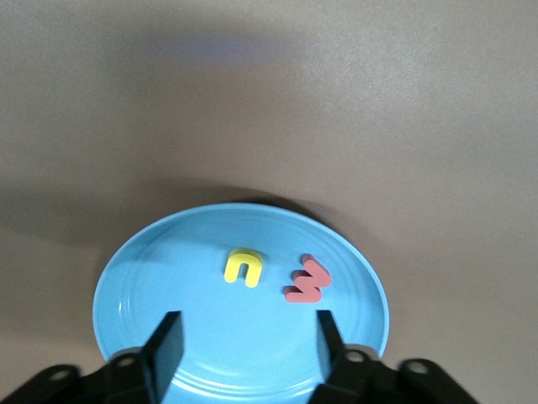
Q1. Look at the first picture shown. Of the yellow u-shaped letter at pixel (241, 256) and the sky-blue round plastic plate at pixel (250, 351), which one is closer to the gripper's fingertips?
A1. The yellow u-shaped letter.

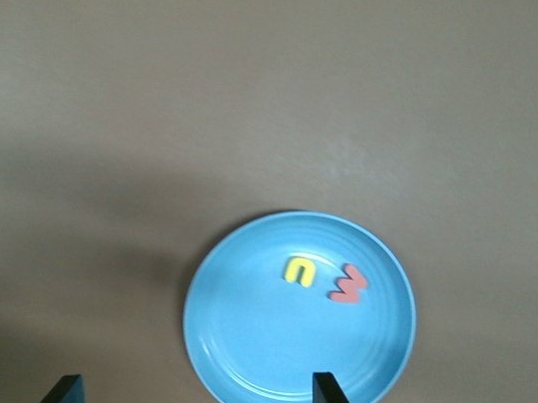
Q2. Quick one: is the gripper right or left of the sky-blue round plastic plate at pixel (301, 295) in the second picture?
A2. Left.

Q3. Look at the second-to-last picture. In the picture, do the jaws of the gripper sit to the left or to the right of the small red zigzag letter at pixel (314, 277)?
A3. Left.

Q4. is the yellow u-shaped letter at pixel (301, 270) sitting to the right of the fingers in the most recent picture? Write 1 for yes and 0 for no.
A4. 1

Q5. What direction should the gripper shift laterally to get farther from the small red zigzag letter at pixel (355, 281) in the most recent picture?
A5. Left.

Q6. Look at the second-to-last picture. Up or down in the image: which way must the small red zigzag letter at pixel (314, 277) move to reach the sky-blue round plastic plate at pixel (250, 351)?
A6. Down.

